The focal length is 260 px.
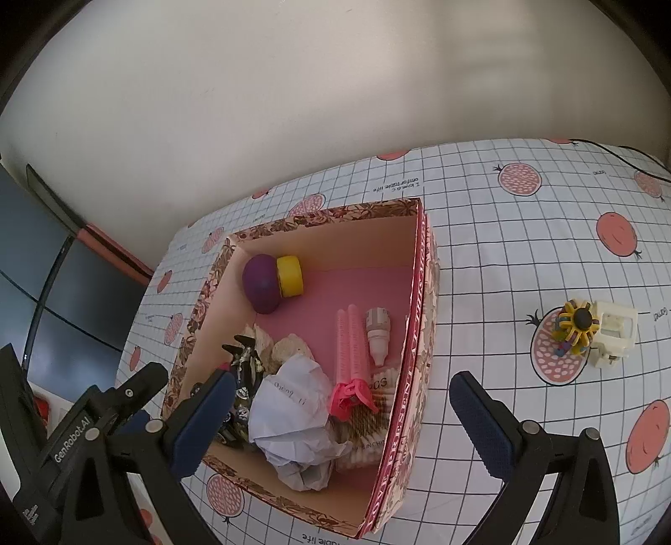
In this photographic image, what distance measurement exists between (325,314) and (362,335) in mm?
58

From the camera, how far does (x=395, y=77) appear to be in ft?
1.01

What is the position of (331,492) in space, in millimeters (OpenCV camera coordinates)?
(-4, 163, 155)

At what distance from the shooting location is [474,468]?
0.442 ft

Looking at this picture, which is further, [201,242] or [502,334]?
[201,242]

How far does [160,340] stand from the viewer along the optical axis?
0.39 metres

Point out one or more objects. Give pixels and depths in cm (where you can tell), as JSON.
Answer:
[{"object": "small bottle", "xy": [378, 331], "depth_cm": 20.9}, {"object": "yellow spoked toy", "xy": [577, 323]}, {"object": "white block", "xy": [612, 331]}, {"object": "floral box", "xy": [422, 319], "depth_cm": 15.1}, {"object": "purple-and-yellow toy", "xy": [273, 281], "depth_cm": 27.4}]

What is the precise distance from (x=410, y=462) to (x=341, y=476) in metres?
0.07

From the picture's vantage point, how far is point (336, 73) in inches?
12.75

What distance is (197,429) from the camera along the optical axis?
6.3cm

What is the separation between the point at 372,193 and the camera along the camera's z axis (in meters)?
0.34

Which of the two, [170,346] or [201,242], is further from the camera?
[201,242]

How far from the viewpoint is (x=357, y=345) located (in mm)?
209

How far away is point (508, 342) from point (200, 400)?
0.21 metres

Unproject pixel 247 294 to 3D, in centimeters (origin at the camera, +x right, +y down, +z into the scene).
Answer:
(-10.0, 1.0, 28.0)

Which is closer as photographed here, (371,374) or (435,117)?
(371,374)

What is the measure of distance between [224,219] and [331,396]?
0.46 m

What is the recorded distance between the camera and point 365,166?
0.38m
